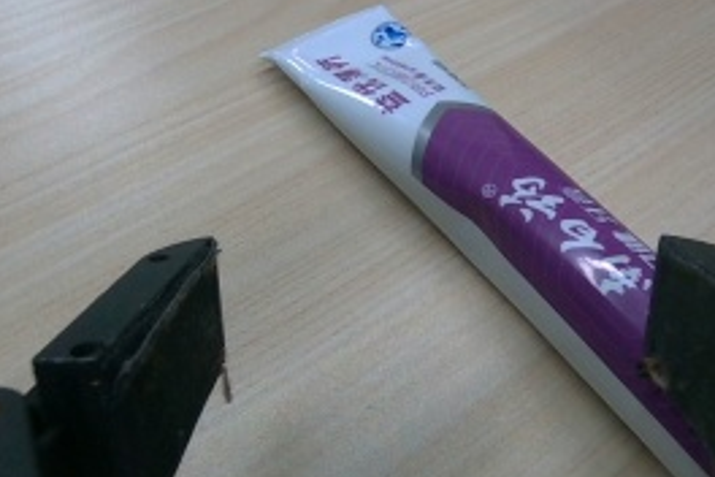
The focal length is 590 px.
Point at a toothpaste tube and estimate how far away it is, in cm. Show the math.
Location: (556, 250)
Endpoints: (540, 327), (633, 236)
Apparent span = √((633 − 540)² + (327 − 236)²) = 130 px
Actual span ≈ 2.8 cm
Distance = focal length × actual span / apparent span = 590 × 2.8 / 130 = 12.7 cm
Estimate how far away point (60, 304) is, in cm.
14.0
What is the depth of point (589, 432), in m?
0.126
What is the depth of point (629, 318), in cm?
11.3
